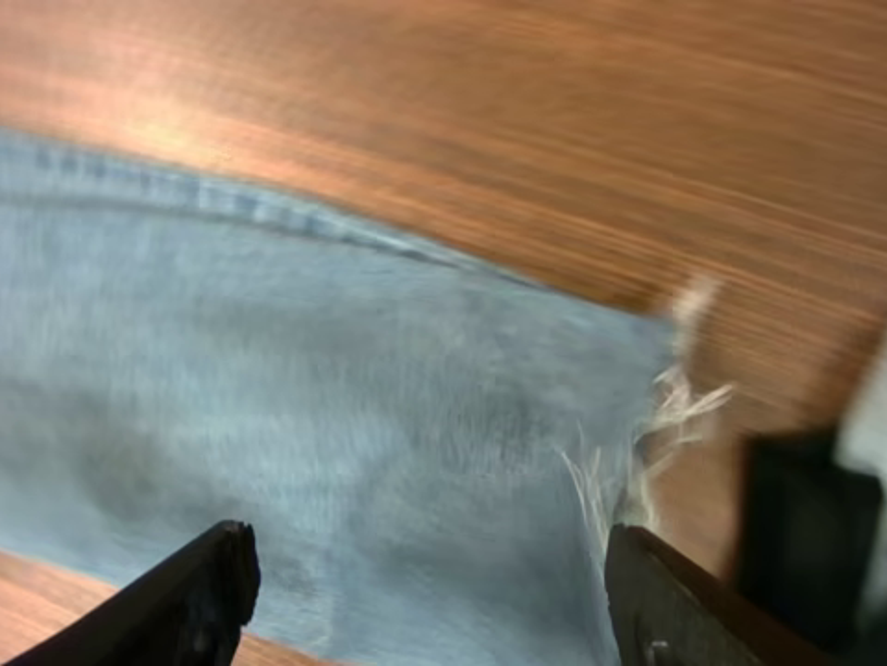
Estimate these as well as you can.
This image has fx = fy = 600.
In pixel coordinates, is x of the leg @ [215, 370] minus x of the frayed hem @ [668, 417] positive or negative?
Negative.
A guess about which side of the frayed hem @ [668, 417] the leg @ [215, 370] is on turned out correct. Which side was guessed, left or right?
Left.
